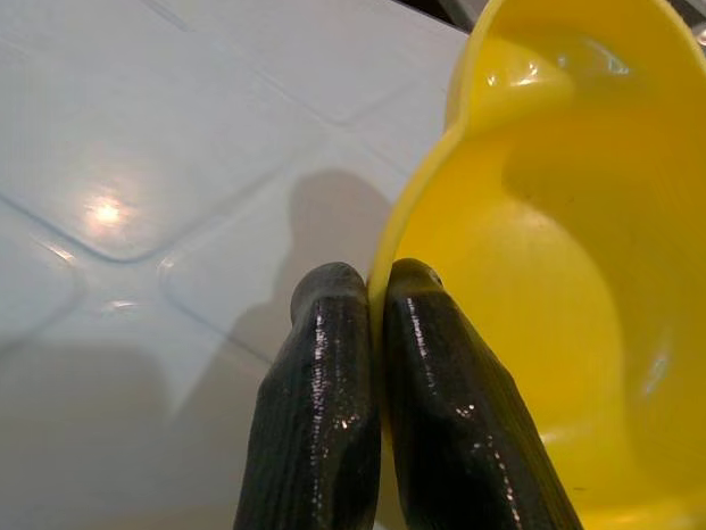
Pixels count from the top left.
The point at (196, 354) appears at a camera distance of 11.1 centimetres.
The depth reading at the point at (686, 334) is 13.7 centimetres.
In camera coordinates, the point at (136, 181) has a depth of 13.1 centimetres.
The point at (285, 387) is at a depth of 6.2 centimetres.
